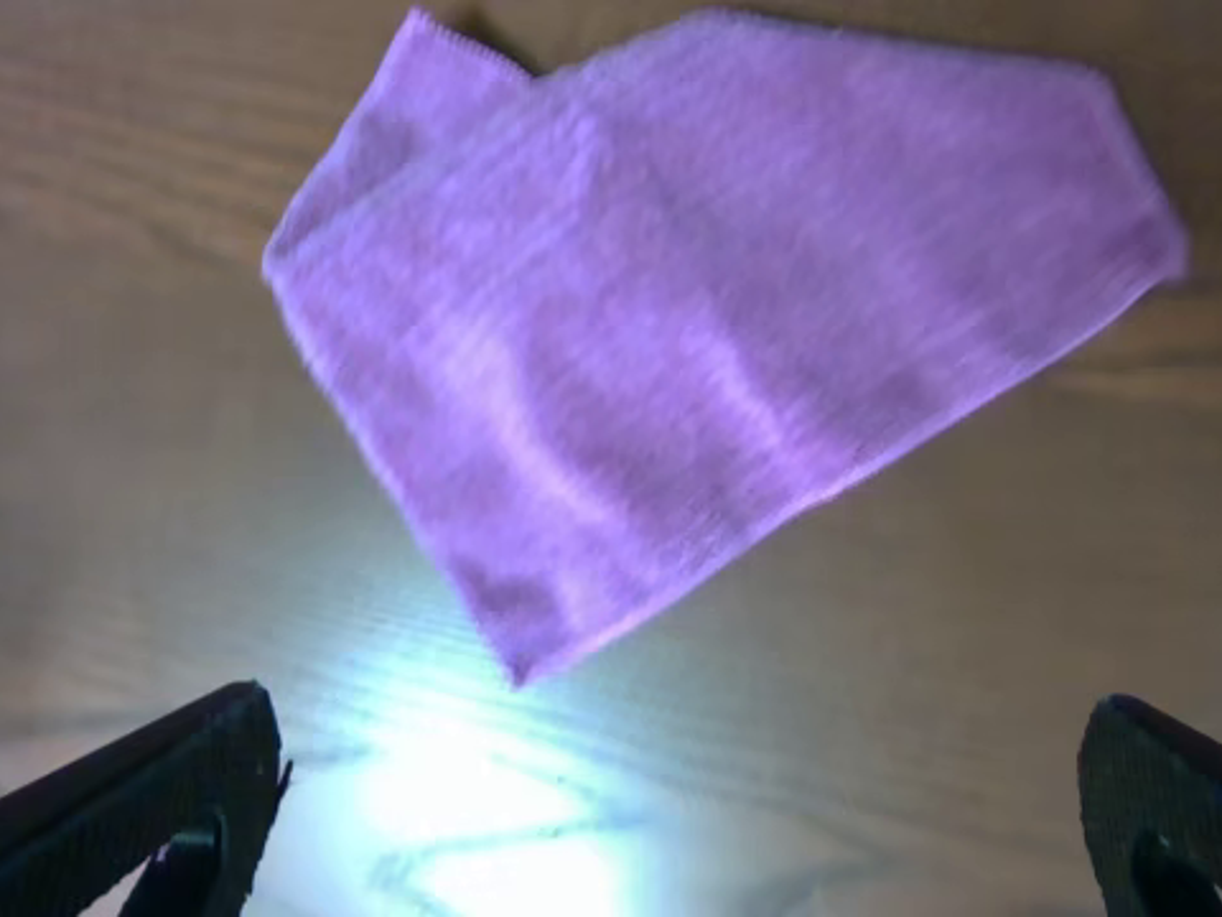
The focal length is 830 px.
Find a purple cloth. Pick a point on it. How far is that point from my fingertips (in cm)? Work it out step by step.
Where the fingertips would meet: pixel (670, 758), depth ≈ 9.5 cm
Purple cloth: pixel (665, 271), depth ≈ 27.5 cm
Forward = object depth - fingertip depth = 27.5 - 9.5 = 18.0 cm
Right of the fingertips ≈ -0.2 cm
Down from the fingertips ≈ -9.6 cm
Straight-line distance = √(forward² + right² + down²) = √(18.0² + (-0.2)² + (-9.6)²) = 20.4 cm
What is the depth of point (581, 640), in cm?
30.1
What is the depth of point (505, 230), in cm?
28.0
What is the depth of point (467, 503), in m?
0.308
